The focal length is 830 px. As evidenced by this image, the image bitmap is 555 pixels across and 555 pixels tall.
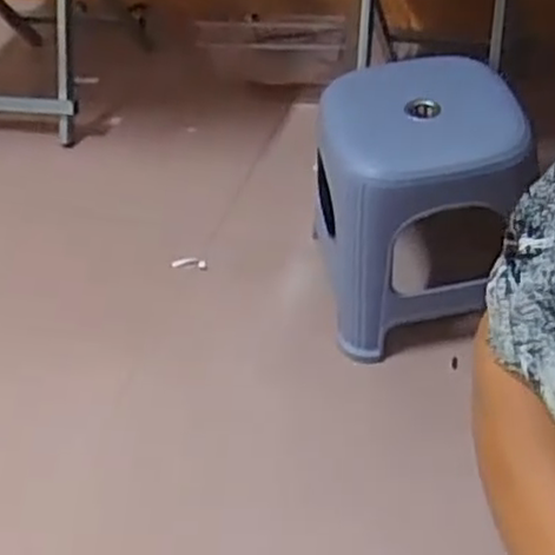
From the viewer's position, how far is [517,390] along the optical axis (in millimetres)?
349

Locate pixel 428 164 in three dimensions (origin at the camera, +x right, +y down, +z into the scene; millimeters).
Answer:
(184, -138, 993)

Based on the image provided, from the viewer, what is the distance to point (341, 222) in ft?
3.421

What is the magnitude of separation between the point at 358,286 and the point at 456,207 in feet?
0.567

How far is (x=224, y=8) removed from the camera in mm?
1785

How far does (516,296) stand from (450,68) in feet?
2.681

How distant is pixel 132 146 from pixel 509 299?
1380 mm

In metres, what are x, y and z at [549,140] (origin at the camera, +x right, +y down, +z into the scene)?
(0.523, -0.260, 1.529)

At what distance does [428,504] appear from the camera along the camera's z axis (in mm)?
1246

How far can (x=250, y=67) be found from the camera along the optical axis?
5.127 ft

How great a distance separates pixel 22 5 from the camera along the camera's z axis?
203.8 centimetres

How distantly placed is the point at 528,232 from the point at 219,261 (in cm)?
103.0

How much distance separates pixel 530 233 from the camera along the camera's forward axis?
0.324 metres

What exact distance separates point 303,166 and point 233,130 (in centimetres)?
26.3

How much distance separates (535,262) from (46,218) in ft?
4.809

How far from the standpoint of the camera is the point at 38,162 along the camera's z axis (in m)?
1.637

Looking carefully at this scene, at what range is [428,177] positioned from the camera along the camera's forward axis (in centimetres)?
98.6

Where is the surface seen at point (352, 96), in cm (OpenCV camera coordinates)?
(9.8, -23.6, 105.8)
